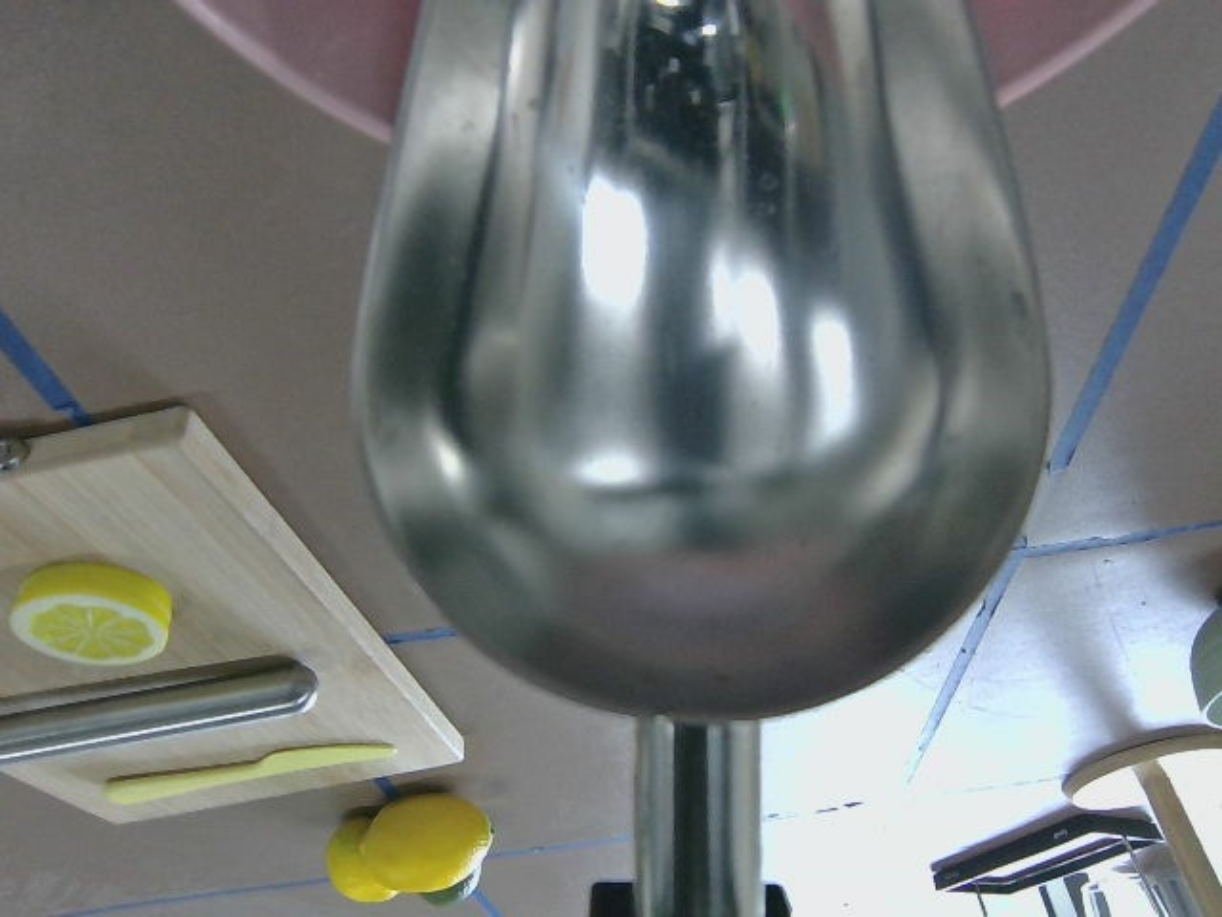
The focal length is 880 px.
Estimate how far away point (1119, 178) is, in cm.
28.8
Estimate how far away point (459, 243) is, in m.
0.107
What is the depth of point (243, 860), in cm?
71.6
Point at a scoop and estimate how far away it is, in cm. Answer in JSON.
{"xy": [701, 362], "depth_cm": 9.5}
